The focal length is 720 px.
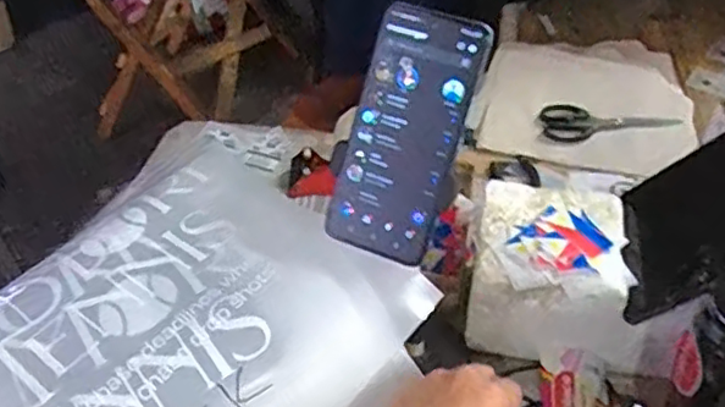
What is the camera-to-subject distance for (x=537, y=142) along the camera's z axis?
38.28 inches

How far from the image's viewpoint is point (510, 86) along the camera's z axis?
41.34 inches

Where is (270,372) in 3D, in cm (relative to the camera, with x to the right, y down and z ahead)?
(-7.0, 12.8, 54.7)

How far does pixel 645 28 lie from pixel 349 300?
37.57 inches

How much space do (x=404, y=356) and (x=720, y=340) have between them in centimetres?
22.9

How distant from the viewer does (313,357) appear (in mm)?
561

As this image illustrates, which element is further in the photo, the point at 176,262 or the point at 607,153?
the point at 607,153

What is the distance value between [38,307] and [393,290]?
11.80 inches

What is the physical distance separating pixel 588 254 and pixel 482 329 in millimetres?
124

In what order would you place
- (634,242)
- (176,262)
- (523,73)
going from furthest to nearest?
(523,73) → (634,242) → (176,262)

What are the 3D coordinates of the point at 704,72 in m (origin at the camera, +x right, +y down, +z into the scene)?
(0.542, -0.207, 1.137)

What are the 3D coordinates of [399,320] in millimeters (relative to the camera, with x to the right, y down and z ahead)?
(30, 95, 583)

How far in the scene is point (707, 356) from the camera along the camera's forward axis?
0.51 m

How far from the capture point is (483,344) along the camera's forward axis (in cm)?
71.3

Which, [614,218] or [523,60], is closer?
[614,218]

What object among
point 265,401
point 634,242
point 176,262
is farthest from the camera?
point 634,242

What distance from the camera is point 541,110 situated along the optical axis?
1.00 m

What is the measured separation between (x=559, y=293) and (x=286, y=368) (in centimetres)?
26.1

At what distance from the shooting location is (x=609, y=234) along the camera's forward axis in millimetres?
687

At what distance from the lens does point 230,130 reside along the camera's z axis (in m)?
1.06

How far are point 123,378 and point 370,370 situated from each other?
18.6 centimetres

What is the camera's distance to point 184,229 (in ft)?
2.14

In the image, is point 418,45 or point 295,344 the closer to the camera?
point 418,45
